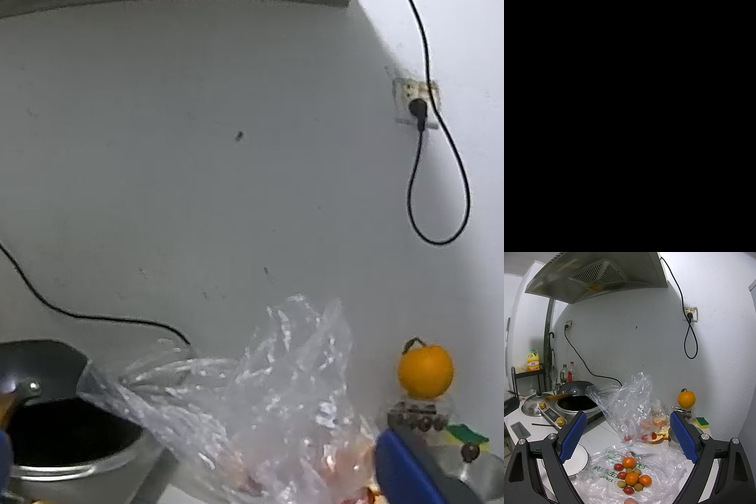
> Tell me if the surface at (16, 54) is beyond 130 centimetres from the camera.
no
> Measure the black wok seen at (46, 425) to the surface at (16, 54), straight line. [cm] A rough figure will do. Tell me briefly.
Just about 76 centimetres.
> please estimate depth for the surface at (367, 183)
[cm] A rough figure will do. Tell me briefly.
Depth: 78 centimetres.
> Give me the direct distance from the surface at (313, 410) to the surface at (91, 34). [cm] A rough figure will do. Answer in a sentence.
It comes to 80 centimetres.
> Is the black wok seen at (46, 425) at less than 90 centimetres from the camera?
yes
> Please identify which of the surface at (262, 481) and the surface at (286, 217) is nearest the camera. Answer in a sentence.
The surface at (262, 481) is in front.
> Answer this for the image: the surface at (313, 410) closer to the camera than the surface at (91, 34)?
yes
